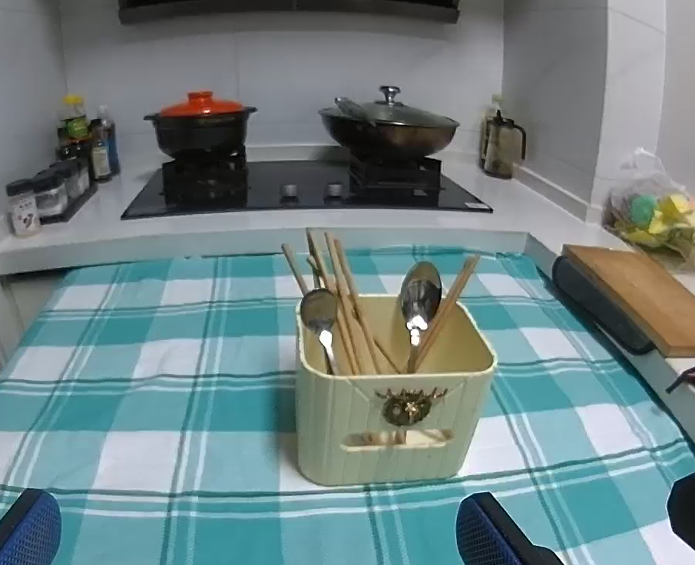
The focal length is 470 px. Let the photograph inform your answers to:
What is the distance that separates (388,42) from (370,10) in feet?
0.350

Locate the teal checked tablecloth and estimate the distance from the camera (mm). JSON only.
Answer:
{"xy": [183, 542], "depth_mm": 322}

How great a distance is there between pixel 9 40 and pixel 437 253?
0.995 metres

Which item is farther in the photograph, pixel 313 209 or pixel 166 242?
pixel 313 209

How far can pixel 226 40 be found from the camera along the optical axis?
1.150 meters

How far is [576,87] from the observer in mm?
980

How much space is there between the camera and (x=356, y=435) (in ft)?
1.237

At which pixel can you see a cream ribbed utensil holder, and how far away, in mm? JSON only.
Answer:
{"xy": [395, 409], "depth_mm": 357}

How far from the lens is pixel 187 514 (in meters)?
0.348

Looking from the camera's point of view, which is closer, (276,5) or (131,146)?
(276,5)

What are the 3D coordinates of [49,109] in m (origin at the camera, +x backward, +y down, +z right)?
(-0.975, -0.475, -0.716)

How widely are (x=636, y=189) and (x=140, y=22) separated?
4.142 ft

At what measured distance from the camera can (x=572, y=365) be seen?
1.931ft

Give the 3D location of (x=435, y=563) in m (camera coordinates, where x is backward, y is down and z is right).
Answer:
(-0.328, 0.218, 0.080)

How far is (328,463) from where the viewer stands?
14.98 inches

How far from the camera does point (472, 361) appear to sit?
41.9cm

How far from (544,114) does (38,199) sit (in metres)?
1.217

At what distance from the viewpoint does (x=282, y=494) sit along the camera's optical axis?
38.0cm

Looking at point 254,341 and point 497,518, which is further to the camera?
point 254,341
